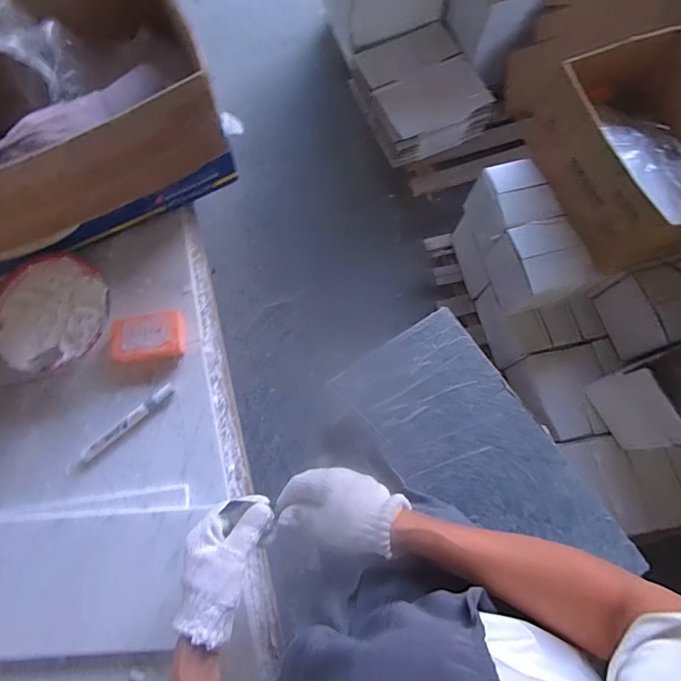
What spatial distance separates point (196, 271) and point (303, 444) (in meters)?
0.836

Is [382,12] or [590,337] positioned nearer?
[590,337]

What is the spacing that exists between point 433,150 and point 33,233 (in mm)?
1267

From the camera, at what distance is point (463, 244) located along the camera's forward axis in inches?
54.64

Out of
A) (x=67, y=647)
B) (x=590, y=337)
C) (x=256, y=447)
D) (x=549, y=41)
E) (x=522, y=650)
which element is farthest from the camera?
(x=549, y=41)

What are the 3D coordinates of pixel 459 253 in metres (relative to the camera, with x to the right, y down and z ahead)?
(0.368, -0.273, 1.407)

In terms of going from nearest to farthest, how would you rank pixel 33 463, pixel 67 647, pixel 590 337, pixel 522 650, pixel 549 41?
pixel 522 650 → pixel 67 647 → pixel 33 463 → pixel 590 337 → pixel 549 41

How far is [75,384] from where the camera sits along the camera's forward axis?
1.975ft

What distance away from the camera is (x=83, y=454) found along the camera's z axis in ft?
1.882

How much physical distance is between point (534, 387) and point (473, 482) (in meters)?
0.593

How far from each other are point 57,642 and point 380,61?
1.718 meters

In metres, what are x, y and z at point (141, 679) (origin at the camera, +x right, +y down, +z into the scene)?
(-0.238, 0.402, 0.521)

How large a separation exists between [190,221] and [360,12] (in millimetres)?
1162

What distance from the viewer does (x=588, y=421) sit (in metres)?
1.121

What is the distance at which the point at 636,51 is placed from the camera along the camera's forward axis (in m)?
1.019

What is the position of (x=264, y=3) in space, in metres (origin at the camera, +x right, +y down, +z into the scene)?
(-0.326, -1.426, 1.828)

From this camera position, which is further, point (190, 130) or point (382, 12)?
point (382, 12)

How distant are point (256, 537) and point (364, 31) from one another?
1.590 metres

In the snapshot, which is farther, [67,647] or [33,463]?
[33,463]

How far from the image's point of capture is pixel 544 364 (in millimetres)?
1207

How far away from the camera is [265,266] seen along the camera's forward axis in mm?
1561

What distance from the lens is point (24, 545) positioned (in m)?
0.538

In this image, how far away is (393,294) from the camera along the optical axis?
1463mm
